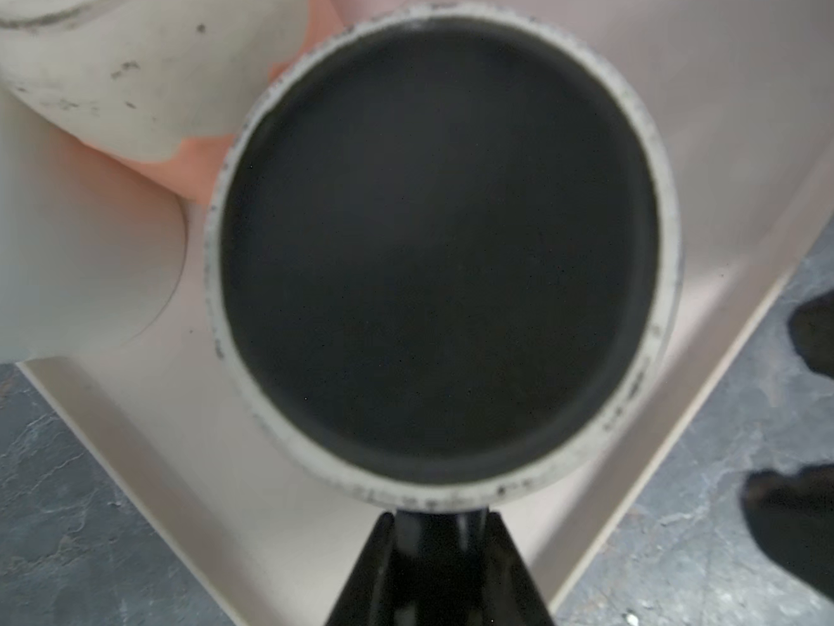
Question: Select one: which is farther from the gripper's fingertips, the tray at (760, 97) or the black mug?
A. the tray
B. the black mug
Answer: A

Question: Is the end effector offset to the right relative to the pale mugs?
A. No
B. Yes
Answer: B

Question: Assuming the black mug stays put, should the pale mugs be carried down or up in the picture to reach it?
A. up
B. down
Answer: B

